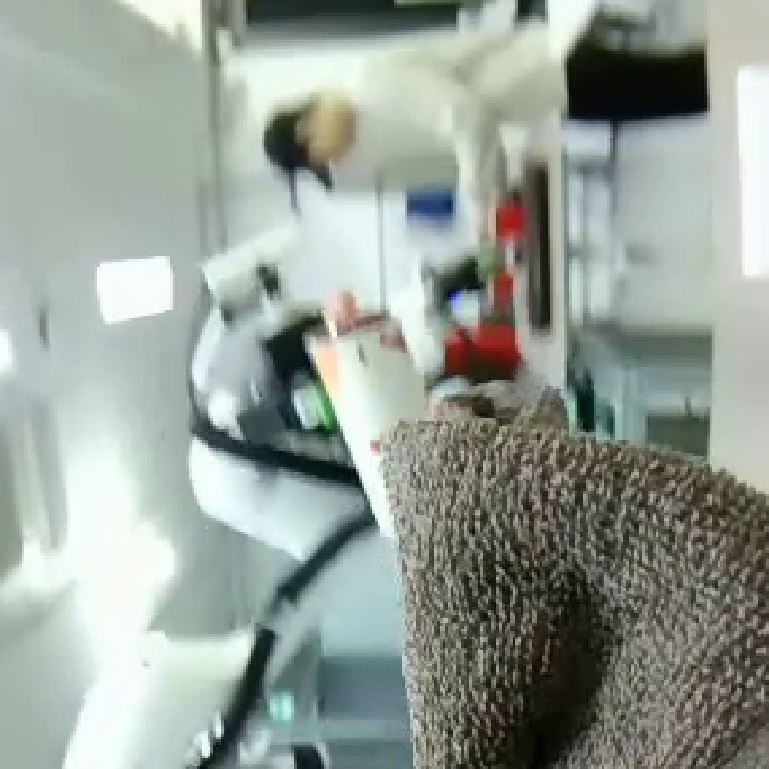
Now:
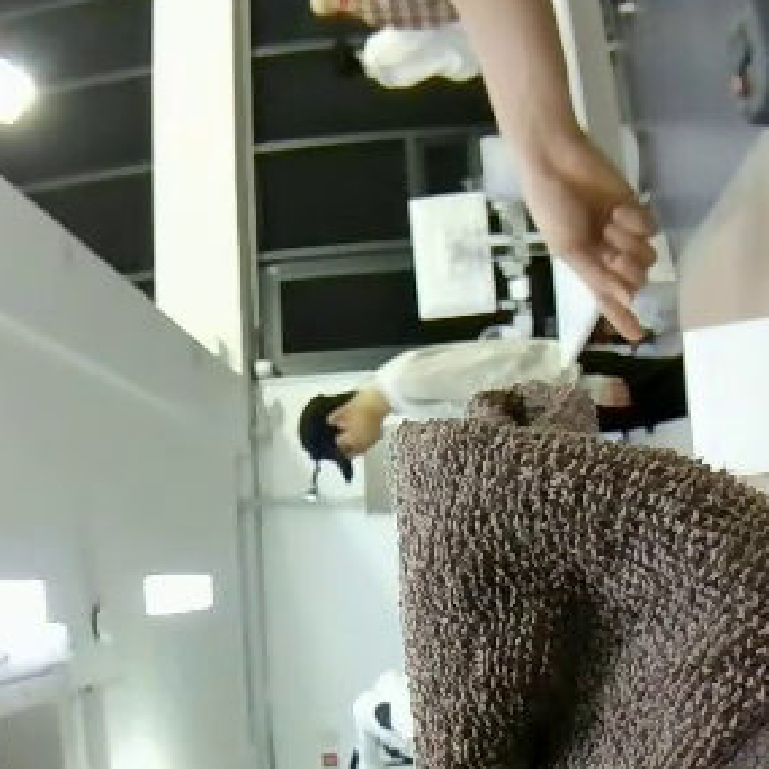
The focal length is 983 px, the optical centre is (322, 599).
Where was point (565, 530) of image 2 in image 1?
moved
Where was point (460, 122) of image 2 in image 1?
out of view
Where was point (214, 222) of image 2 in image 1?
out of view
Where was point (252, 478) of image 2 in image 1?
[212, 169]
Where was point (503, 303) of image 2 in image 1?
out of view
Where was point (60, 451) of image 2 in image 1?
out of view
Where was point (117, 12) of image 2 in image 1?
out of view
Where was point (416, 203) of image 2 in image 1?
out of view
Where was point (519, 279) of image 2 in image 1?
out of view
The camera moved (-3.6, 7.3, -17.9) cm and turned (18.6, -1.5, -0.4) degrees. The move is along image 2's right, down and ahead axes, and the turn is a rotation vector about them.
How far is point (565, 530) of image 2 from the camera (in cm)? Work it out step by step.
Same point in image 1: it moved, so can't triangulate
Depth ≈ 11.3 cm
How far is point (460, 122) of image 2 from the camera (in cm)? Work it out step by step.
Same point in image 1: out of view, so can't triangulate
Depth ≈ 488.8 cm
